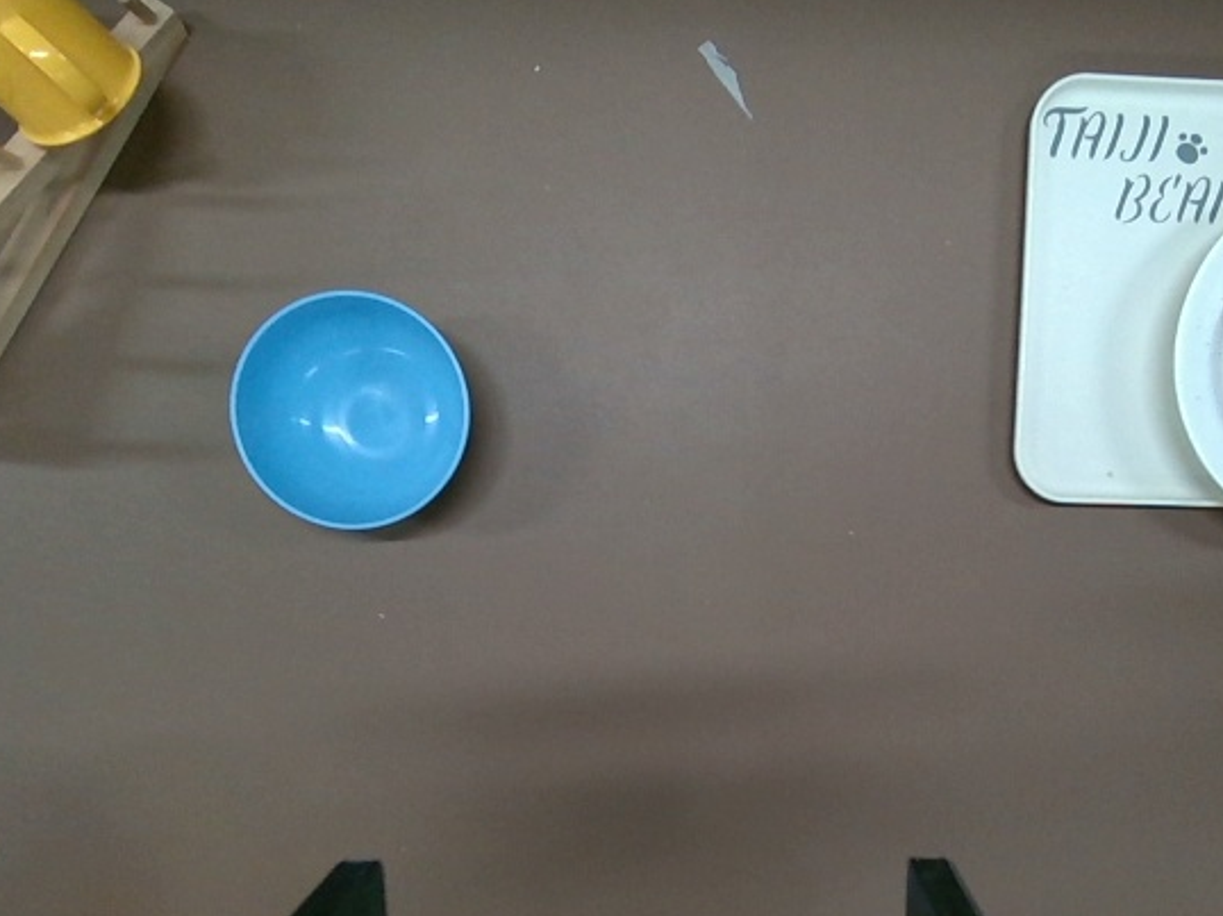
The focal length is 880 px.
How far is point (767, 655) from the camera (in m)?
0.567
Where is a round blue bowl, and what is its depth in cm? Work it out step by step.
Position in the image: (351, 398)
Endpoints: (230, 410), (469, 410)
Size in pixels = 469 − 230 = 239 px
True size ≈ 13.5 cm
Depth = focal length × true size ÷ size in pixels = 880 × 13.5 ÷ 239 = 49.7 cm
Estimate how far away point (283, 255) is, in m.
0.536
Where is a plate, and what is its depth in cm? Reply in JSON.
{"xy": [1210, 373], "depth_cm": 55.2}
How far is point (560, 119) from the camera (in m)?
0.537
